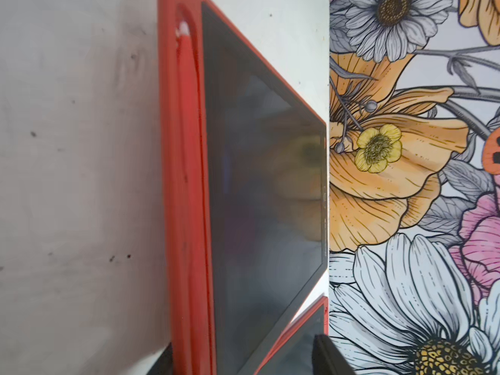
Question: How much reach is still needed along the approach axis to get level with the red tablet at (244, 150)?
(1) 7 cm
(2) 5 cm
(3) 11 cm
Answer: (2) 5 cm

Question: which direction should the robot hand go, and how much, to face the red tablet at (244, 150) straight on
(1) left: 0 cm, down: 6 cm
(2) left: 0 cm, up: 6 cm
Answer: (2) left: 0 cm, up: 6 cm

